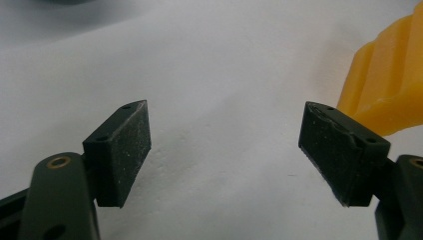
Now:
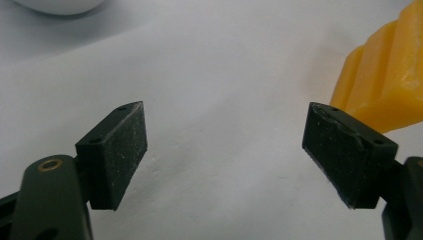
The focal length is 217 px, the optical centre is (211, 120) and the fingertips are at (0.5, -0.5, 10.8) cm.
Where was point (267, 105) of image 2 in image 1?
[276, 100]
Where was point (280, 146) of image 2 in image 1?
[290, 143]
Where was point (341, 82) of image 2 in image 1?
[351, 78]
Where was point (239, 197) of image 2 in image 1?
[249, 195]
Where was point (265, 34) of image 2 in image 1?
[273, 27]
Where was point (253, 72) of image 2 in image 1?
[261, 66]
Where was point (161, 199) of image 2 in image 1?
[166, 196]
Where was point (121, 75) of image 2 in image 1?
[124, 67]
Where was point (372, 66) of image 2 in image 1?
[387, 61]
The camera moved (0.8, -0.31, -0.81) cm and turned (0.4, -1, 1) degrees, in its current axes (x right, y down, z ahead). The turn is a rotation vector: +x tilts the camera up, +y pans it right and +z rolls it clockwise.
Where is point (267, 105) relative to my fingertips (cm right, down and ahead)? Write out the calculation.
Same point in image 1: (276, 100)
Lens distortion: small
With the camera's turn undone = (276, 100) rotated by (-0.4, 1, -1) degrees = (280, 100)
Disparity in x = 280 − 267 = 13 px
Pixels from centre = 280 − 211 = 69 px
Depth = (focal length × move right − pixels from centre × move ahead) ÷ disparity = (217 × 0.8 − 69 × (-0.81)) ÷ 13 = (173.6 − (-55.89)) ÷ 13 = 229.49 ÷ 13 = 17.7 cm
Right of the camera = (x − centre x) × depth ÷ focal length = (267 − 211) × 17.7 ÷ 217 = 4.6 cm
Down from the camera = (y − centre y) × depth ÷ focal length = (105 − 120) × 17.7 ÷ 217 = -1.2 cm
From the fingertips = (right, down, depth) − fingertips = (4.6, -1.2, 17.7) − (0.5, -0.5, 10.8) = (4.1, -0.7, 6.9) cm
Would the fingertips close on that exact spot? no
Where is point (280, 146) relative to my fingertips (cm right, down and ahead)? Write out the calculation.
Same point in image 1: (290, 143)
Lens distortion: small
With the camera's turn undone = (290, 143) rotated by (-0.4, 1, -1) degrees = (295, 143)
Disparity in x = 295 − 280 = 15 px
Pixels from centre = 295 − 211 = 84 px
Depth = (focal length × move right − pixels from centre × move ahead) ÷ disparity = (217 × 0.8 − 84 × (-0.81)) ÷ 15 = (173.6 − (-68.04)) ÷ 15 = 241.64 ÷ 15 = 16.1 cm
Right of the camera = (x − centre x) × depth ÷ focal length = (280 − 211) × 16.1 ÷ 217 = 5.1 cm
Down from the camera = (y − centre y) × depth ÷ focal length = (146 − 120) × 16.1 ÷ 217 = 1.9 cm
From the fingertips = (right, down, depth) − fingertips = (5.1, 1.9, 16.1) − (0.5, -0.5, 10.8) = (4.6, 2.4, 5.3) cm
Would the fingertips close on that exact spot? no
